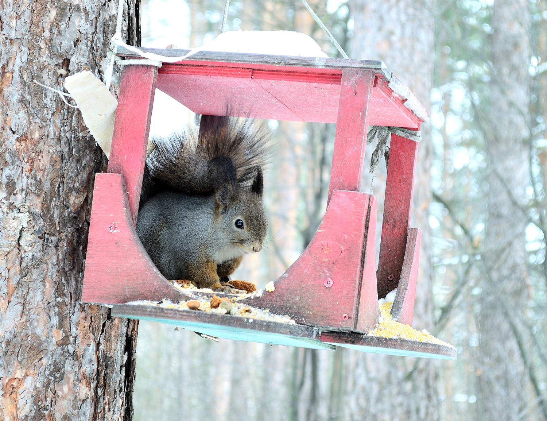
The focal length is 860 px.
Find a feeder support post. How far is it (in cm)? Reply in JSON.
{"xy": [396, 211], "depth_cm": 117.5}
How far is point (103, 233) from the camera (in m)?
0.941
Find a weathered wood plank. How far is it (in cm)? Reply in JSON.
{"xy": [266, 60], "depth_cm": 92.1}
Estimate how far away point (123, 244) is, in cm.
93.6
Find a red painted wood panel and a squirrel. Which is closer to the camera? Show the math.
Red painted wood panel: at (275, 95), depth ~ 104.2 cm
Squirrel: at (205, 200), depth ~ 115.0 cm
Compare the depths: 104.2 < 115.0
Answer: red painted wood panel
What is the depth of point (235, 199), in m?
1.141
